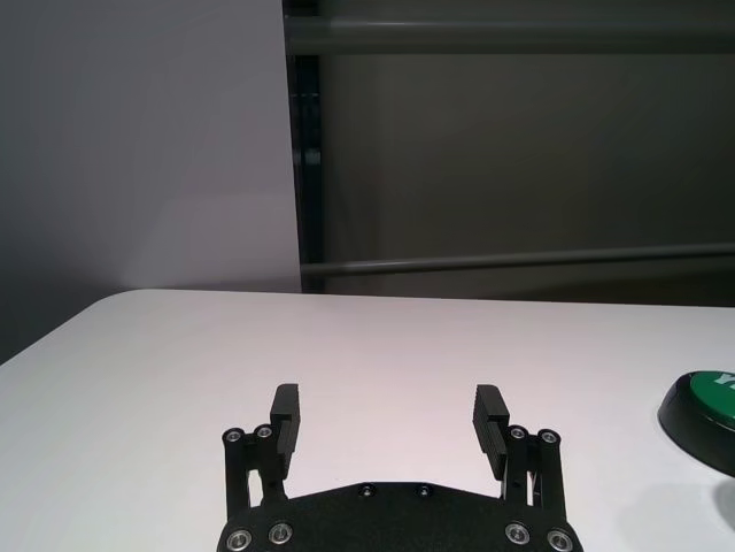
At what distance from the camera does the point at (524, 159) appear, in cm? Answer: Looks like 90.5 cm.
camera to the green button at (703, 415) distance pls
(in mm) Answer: Around 297 mm.
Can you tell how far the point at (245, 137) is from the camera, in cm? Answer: Approximately 51.7 cm.
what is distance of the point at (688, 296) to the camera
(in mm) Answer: Approximately 1008 mm.
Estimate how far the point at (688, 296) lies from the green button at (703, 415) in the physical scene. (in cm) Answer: 87.6 cm or so.
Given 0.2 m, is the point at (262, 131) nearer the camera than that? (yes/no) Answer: No
